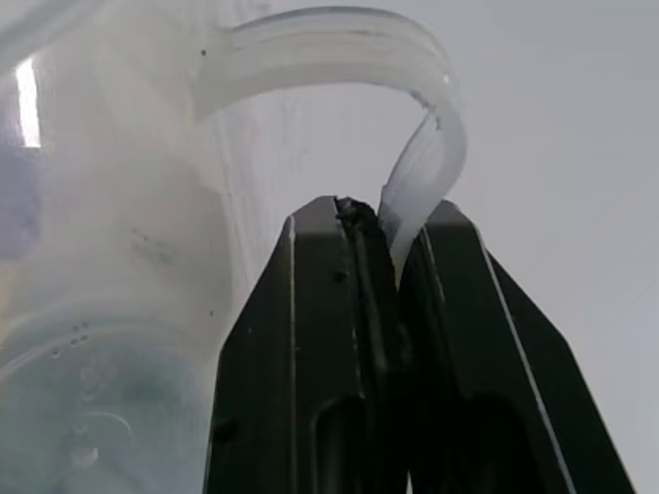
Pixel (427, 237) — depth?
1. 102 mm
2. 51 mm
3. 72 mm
3.
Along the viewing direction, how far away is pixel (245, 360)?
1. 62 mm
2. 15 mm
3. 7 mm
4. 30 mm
1.
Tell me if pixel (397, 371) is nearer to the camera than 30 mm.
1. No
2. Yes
1.
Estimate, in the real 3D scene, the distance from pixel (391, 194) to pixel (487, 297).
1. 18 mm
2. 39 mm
1.
